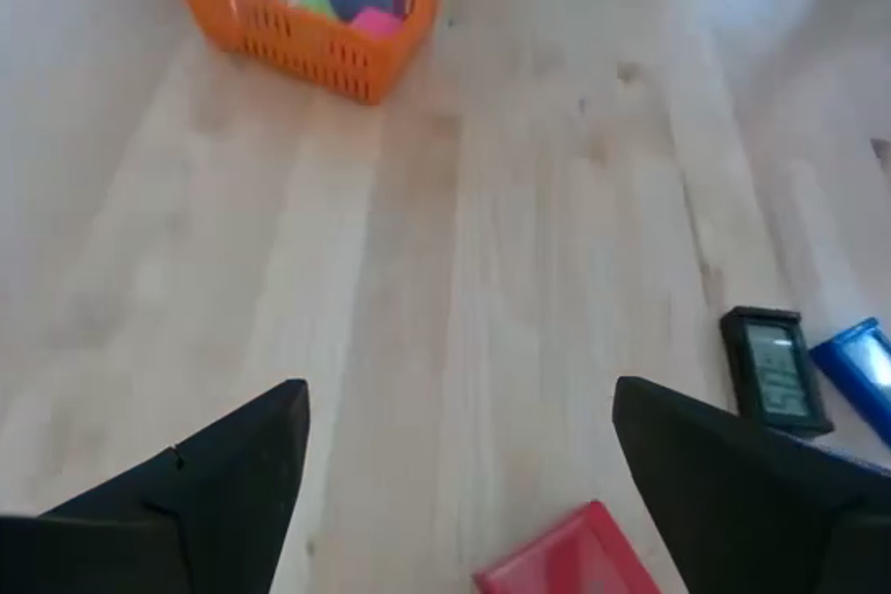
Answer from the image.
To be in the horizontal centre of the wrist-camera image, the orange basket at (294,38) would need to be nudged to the right.
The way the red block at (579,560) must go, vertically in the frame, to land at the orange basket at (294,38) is up.
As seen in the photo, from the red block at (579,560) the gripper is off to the left.
